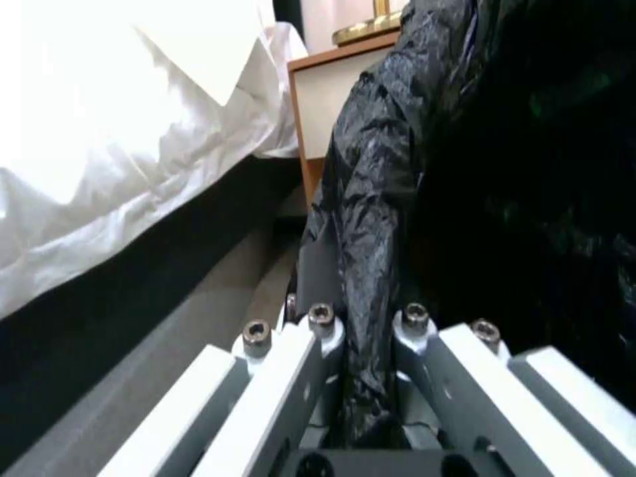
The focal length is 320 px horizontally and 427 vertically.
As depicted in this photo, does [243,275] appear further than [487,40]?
Yes

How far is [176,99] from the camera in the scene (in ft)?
1.527

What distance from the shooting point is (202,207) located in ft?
1.923

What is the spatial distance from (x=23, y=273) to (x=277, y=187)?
0.588 meters

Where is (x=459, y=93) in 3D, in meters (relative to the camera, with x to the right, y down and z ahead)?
(0.059, -0.045, 0.134)

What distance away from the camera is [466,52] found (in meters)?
0.133

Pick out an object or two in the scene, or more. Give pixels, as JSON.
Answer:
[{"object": "black bag", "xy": [371, 165]}]

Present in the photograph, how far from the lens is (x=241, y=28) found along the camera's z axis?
0.461 metres

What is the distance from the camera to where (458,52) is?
0.132 metres

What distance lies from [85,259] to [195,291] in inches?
10.01

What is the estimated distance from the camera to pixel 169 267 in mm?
532

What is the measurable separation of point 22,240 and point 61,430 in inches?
7.35

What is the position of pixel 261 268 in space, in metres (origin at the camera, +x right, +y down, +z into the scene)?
(-0.169, 0.070, 0.981)

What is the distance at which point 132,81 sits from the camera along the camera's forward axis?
409mm

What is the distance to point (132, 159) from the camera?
41.2 cm

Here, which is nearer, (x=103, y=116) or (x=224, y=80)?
(x=103, y=116)

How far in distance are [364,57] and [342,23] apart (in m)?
0.376

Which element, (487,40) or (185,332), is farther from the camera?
(185,332)
